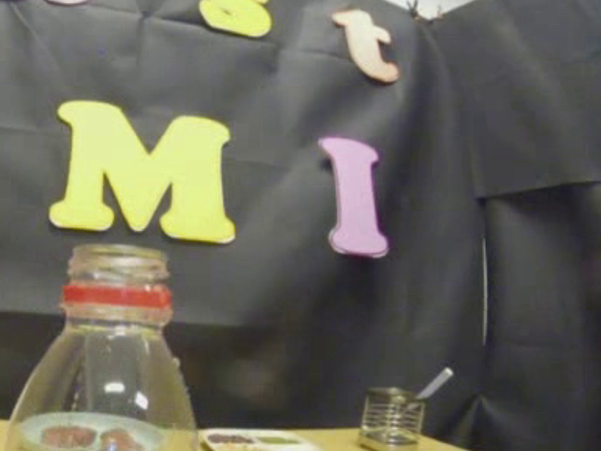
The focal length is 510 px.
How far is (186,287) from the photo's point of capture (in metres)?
0.877

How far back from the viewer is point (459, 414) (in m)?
1.188

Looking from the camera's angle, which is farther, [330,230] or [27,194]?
[330,230]

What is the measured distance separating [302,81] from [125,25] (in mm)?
424

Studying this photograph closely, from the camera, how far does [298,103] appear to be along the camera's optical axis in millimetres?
1178

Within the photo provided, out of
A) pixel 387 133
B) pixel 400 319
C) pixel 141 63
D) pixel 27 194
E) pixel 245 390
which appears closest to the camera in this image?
pixel 27 194

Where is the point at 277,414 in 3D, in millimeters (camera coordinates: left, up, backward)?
(28, -400, -913)

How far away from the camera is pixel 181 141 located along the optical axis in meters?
0.979

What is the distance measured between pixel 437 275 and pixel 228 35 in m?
0.800

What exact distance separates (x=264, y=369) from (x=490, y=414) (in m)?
0.669

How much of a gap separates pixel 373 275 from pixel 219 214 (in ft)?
1.259

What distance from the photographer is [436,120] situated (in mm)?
1435

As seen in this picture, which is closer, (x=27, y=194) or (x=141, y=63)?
(x=27, y=194)

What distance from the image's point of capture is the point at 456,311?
49.11 inches

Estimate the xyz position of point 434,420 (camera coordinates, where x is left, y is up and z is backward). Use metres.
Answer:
(-0.362, -0.491, -1.140)

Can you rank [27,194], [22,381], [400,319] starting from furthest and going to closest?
[400,319] > [27,194] > [22,381]

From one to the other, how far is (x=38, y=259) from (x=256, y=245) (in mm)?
410

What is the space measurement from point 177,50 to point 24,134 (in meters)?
0.424

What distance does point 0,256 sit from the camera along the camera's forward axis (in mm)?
717

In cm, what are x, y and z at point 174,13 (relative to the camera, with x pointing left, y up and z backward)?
(22.9, 58.3, -110.1)

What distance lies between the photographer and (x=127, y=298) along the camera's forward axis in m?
0.132

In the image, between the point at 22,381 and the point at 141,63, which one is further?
the point at 141,63

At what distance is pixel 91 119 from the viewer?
89.4 centimetres
